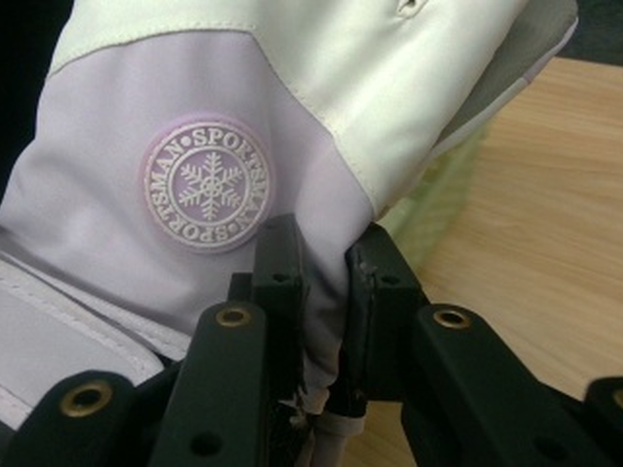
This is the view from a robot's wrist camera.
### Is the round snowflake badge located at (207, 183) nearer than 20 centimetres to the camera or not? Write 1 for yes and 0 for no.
1

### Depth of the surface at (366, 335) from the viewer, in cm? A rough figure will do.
Looks like 8 centimetres.

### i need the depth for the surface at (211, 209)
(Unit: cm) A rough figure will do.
Depth: 9 centimetres.

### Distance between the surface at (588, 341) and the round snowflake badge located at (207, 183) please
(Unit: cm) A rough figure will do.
About 24 centimetres apart.

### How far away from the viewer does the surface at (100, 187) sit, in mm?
Looks like 88 millimetres.

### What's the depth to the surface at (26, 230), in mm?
The depth is 88 millimetres.

